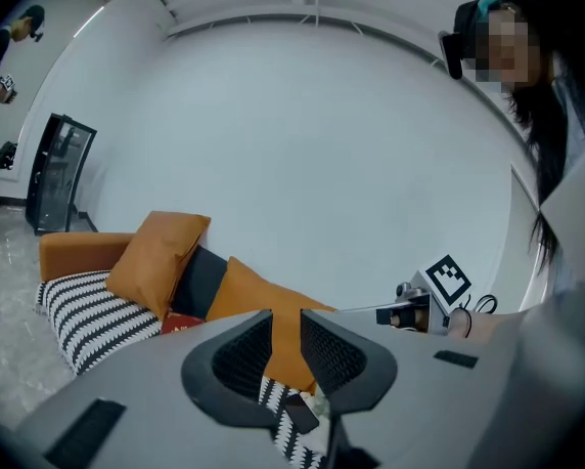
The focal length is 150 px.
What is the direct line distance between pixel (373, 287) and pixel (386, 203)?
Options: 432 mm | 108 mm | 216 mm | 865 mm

432 mm

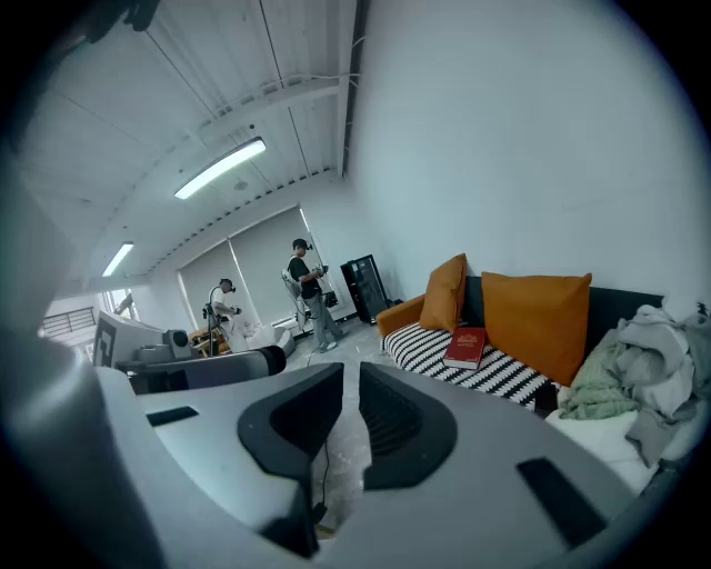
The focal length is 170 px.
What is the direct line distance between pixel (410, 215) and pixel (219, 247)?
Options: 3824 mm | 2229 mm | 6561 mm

3824 mm

